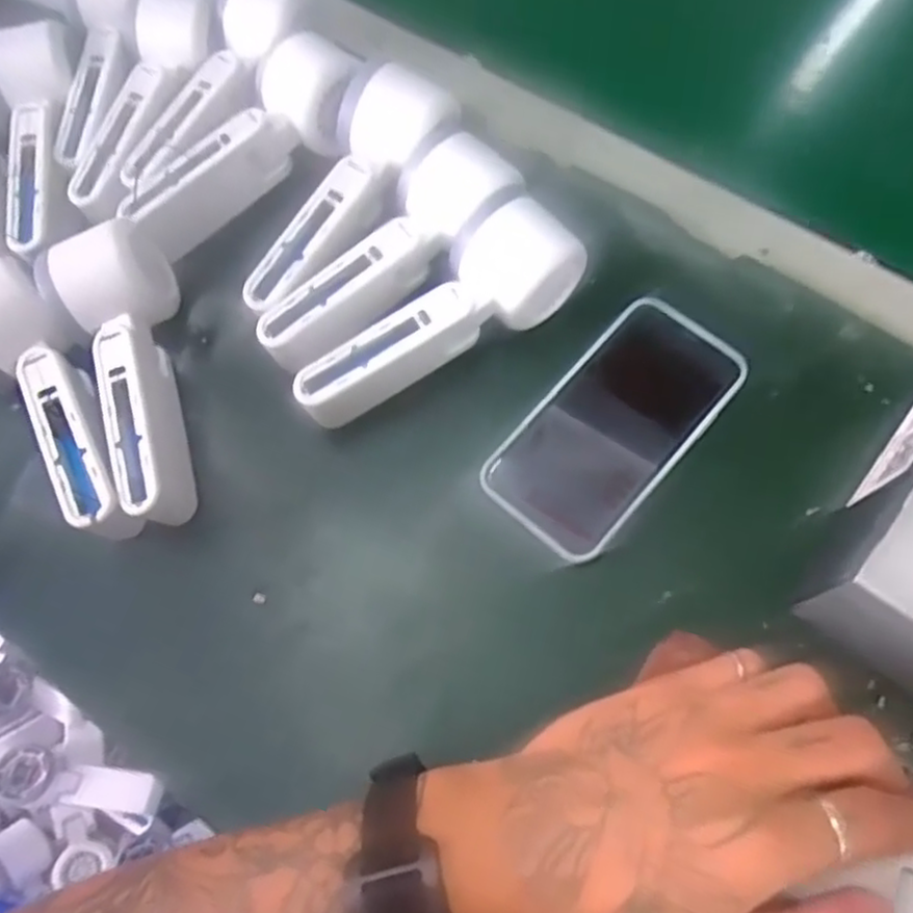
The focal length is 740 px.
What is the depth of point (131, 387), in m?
0.364
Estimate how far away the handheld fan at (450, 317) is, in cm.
38.8
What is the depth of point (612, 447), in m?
0.382
